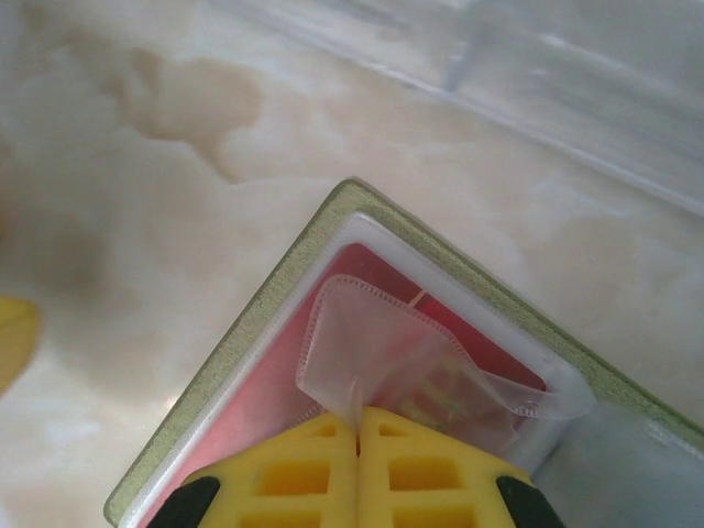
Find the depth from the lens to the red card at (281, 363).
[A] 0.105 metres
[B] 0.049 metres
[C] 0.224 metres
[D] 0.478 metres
[A] 0.105 metres
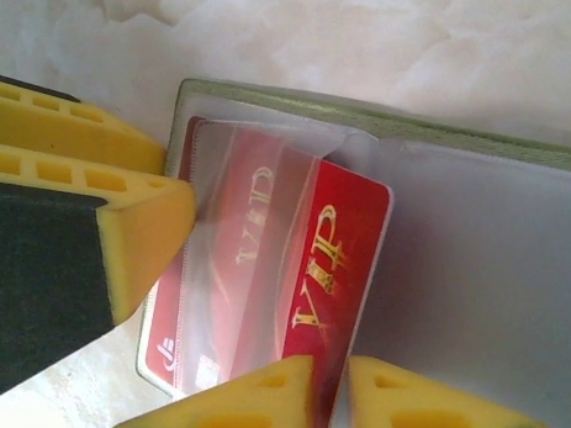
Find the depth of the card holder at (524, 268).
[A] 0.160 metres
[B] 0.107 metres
[B] 0.107 metres
